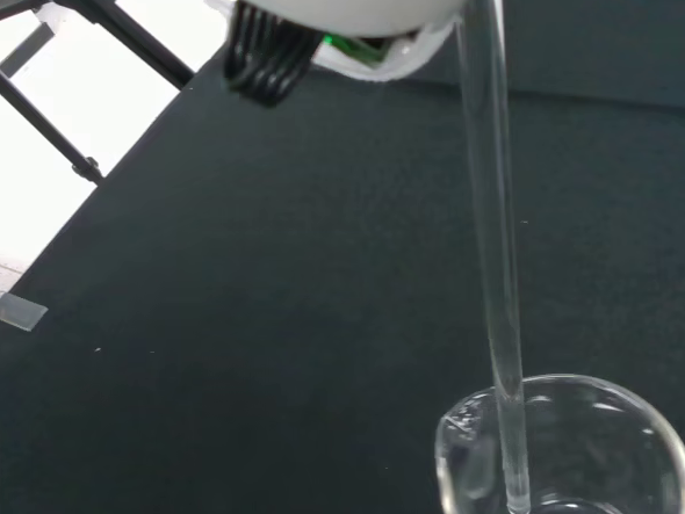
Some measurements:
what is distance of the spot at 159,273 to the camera 17.4 inches.
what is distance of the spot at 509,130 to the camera 17.0 inches.
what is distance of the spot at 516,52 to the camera 18.8 inches.
